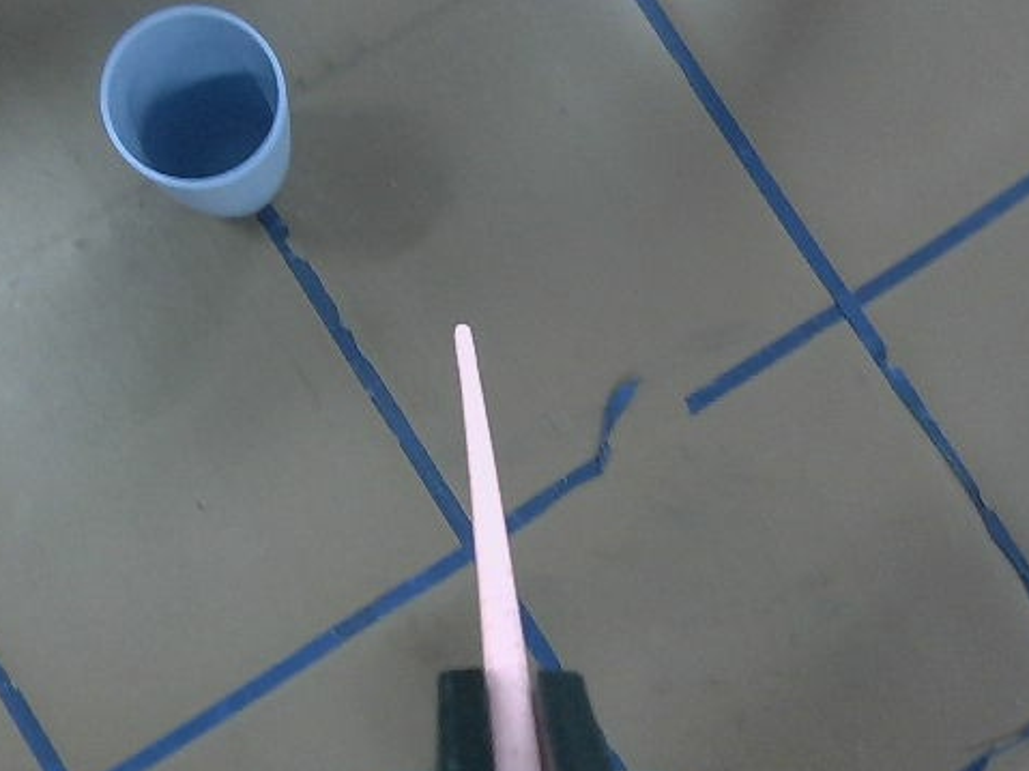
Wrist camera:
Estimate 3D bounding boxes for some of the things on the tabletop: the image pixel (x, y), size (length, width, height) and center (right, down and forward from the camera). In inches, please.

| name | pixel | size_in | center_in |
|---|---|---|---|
| light blue cup | [194, 99] | [3.4, 3.1, 4.1] | [-5.7, -4.7, 18.5] |

